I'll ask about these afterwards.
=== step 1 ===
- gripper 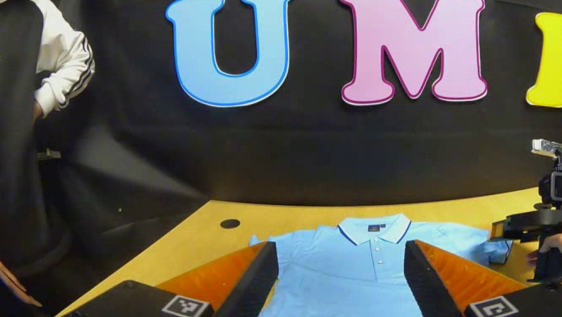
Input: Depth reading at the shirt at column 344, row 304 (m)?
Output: 0.360 m
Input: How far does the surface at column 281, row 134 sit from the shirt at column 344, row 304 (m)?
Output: 0.433 m
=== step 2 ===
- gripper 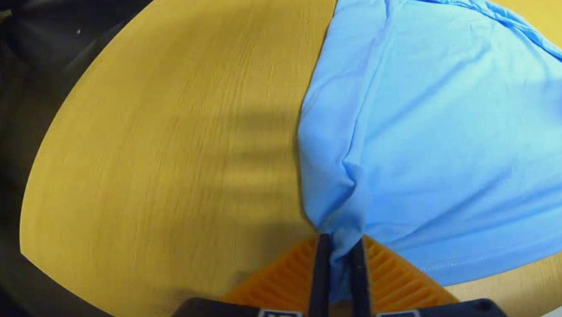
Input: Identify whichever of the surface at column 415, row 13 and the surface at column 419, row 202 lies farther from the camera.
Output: The surface at column 415, row 13
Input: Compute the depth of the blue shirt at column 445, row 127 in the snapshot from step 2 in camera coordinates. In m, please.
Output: 0.166 m
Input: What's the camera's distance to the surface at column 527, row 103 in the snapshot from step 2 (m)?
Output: 0.154 m
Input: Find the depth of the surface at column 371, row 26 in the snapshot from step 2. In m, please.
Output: 0.245 m
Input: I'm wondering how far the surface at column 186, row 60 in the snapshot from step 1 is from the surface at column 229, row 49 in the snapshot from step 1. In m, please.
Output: 0.113 m
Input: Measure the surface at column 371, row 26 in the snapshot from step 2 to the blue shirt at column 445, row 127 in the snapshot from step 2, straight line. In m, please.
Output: 0.159 m
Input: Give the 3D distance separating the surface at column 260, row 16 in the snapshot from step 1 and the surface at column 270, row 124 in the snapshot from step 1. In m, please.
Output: 0.277 m
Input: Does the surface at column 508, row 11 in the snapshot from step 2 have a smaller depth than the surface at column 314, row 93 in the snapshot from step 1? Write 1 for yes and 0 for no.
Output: 1
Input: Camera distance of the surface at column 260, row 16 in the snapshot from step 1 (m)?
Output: 0.520 m
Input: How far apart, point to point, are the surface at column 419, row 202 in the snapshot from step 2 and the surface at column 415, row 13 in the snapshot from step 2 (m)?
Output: 0.256 m
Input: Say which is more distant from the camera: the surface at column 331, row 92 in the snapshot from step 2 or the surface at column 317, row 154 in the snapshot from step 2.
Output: The surface at column 331, row 92 in the snapshot from step 2
